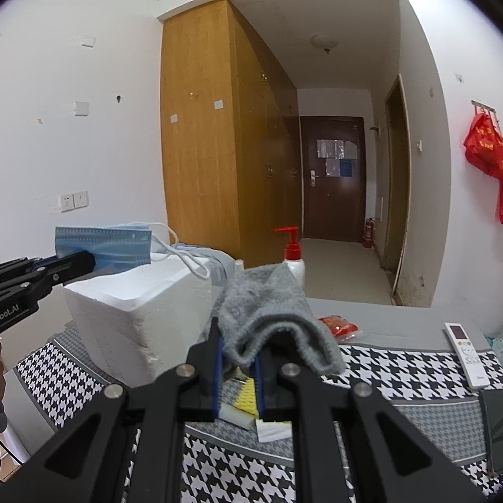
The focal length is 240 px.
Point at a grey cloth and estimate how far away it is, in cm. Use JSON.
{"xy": [267, 313], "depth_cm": 9.3}
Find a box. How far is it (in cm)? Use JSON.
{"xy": [143, 310], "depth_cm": 23.8}
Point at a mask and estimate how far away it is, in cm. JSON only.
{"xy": [105, 245], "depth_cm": 16.6}
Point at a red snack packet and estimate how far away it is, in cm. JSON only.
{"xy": [339, 324], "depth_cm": 39.3}
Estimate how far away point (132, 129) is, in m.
1.26
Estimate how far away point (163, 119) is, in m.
1.45
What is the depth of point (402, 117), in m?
1.71
